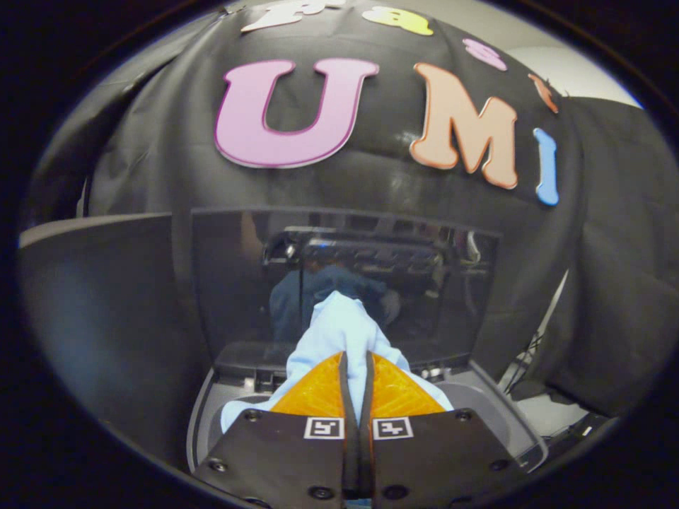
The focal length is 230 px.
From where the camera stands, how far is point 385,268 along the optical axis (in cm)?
22.2

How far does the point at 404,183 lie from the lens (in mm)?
385

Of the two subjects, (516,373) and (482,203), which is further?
(516,373)

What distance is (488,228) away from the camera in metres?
0.44

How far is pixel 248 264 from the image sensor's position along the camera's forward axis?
21.0 centimetres

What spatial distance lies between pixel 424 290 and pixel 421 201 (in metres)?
0.24

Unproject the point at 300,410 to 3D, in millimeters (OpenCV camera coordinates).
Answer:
(-18, 71, 72)

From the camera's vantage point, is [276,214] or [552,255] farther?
[552,255]

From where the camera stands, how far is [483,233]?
0.23 metres

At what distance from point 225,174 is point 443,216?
1.374 ft

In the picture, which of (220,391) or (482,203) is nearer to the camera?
(220,391)

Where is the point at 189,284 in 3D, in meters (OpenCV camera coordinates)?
(-0.307, 0.065, 0.396)

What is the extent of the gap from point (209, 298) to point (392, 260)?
0.20 m

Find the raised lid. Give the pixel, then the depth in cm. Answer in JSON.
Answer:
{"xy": [224, 283], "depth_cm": 21.2}

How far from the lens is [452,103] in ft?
1.08

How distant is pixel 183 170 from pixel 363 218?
38.3cm

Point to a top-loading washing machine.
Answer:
(507, 417)

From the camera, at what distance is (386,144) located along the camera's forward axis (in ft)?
1.17

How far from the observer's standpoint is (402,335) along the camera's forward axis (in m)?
0.24
